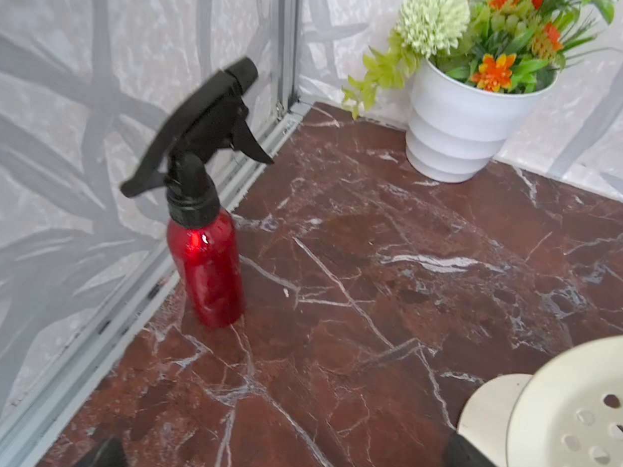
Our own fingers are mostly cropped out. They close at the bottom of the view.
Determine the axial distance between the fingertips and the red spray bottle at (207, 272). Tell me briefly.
Approximately 14.7 centimetres.

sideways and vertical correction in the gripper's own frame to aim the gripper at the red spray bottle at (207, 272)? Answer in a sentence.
The gripper should go 5.5 centimetres to the left and 2.4 centimetres down.

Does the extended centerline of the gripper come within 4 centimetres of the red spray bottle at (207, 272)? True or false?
False.

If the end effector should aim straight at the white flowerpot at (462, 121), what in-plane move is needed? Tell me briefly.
17.4 centimetres to the right and 5.5 centimetres up.

